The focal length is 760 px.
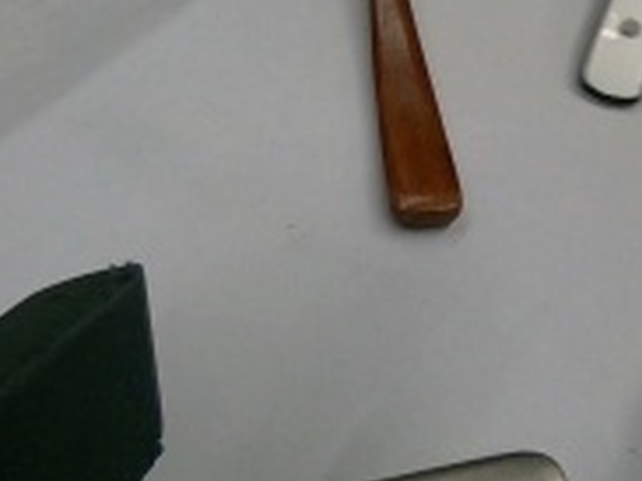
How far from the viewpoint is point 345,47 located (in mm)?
201

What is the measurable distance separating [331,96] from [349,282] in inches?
2.18

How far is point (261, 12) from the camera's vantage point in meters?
0.210

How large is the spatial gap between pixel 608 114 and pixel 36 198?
0.438 feet

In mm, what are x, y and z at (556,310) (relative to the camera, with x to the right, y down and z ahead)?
(48, 14, 149)

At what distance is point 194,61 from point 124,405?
0.132 meters

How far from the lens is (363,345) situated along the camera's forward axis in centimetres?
14.6

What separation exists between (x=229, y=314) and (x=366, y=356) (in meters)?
0.028

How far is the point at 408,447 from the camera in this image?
0.435 ft

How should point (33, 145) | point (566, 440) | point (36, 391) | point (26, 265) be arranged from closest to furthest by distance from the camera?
point (36, 391) → point (566, 440) → point (26, 265) → point (33, 145)

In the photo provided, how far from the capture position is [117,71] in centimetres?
19.6

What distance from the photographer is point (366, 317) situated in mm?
150

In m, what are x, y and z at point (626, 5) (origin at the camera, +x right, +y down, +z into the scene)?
(0.088, -0.068, 0.208)

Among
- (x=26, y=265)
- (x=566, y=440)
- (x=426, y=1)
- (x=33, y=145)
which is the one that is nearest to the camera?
(x=566, y=440)

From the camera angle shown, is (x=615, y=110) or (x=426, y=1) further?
(x=426, y=1)

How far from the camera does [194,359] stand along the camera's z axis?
14.6 centimetres

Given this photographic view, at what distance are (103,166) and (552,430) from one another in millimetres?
110

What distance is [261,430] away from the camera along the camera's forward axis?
0.446 feet

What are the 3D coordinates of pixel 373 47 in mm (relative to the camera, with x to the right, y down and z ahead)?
(14, -49, 193)

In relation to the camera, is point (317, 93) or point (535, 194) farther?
point (317, 93)

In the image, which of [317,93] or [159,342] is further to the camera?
[317,93]

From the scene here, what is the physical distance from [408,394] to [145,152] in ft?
0.269

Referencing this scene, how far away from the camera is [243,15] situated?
0.687 feet
